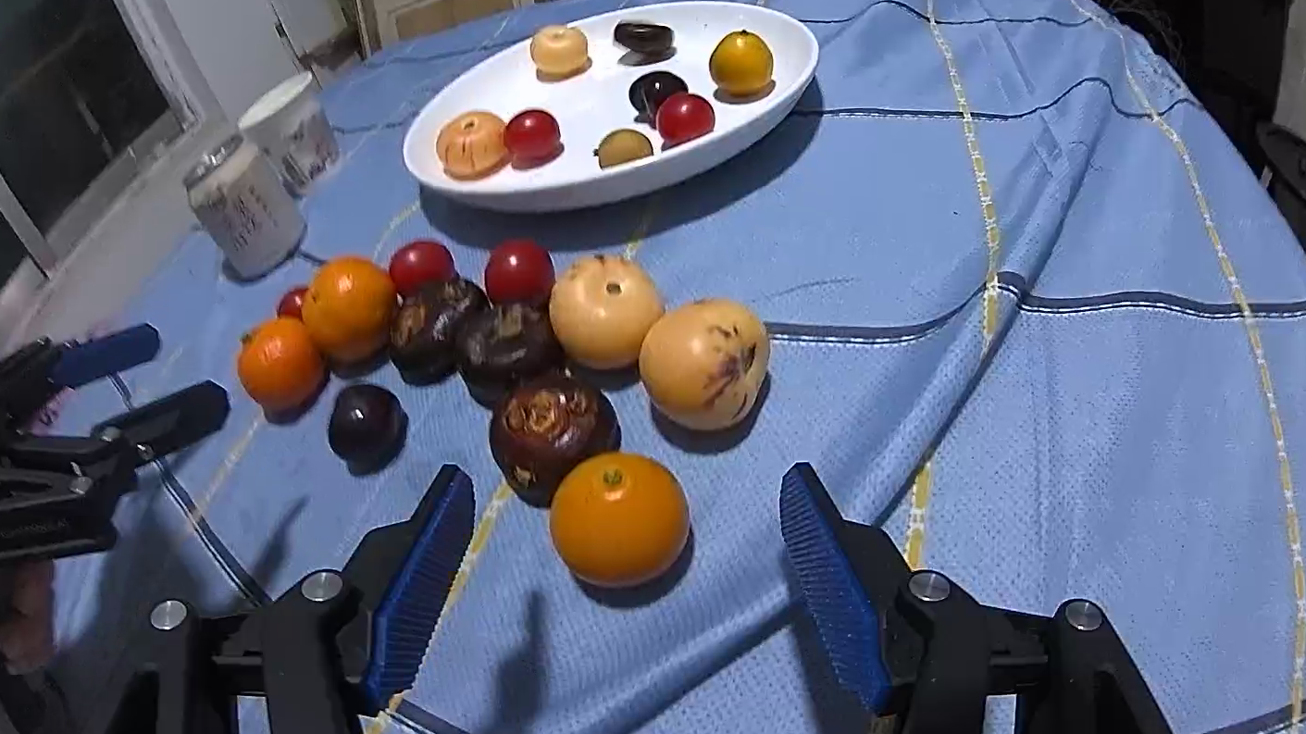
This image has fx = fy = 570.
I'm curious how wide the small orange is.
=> 3.6 cm
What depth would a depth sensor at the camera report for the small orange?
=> 13.4 cm
